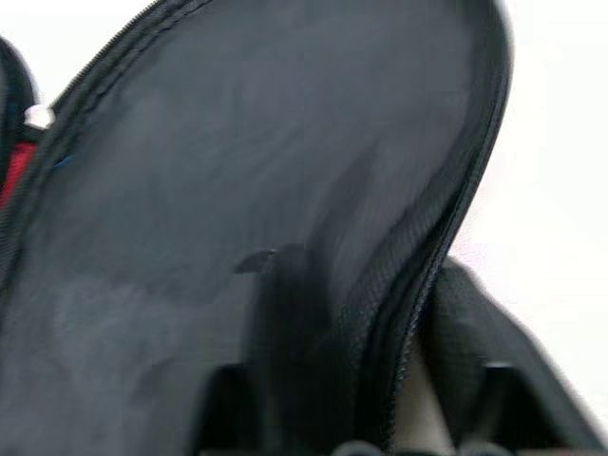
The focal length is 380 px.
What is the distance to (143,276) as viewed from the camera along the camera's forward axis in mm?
109

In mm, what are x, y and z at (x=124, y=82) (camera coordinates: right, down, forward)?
(-68, -56, 142)

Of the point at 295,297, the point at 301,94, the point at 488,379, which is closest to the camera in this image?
the point at 488,379

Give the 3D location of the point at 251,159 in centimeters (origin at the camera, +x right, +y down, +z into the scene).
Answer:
(-1.6, -2.2, 11.7)

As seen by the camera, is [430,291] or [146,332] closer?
[430,291]

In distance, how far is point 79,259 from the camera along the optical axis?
0.117 metres

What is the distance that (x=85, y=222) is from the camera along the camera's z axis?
0.123 m

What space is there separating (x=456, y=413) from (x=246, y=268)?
55 millimetres

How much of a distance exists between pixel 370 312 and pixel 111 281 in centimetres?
8.0

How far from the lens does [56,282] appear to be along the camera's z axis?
115mm

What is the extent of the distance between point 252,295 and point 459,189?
0.053 m

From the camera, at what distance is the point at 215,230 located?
11.0 cm

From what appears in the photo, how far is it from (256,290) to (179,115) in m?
0.087

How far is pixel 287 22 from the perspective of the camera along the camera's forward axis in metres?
0.134

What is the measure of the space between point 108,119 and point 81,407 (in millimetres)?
99

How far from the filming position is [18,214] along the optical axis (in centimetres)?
12.7

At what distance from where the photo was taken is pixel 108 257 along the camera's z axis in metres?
0.115

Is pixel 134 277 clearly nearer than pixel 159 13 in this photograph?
Yes

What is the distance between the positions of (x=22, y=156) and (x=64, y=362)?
8.3 centimetres

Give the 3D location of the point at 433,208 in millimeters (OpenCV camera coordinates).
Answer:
(29, -4, 82)

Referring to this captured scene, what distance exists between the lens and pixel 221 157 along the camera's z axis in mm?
119

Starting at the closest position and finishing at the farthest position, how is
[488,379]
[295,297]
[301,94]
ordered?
[488,379]
[295,297]
[301,94]

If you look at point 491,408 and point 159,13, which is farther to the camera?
point 159,13
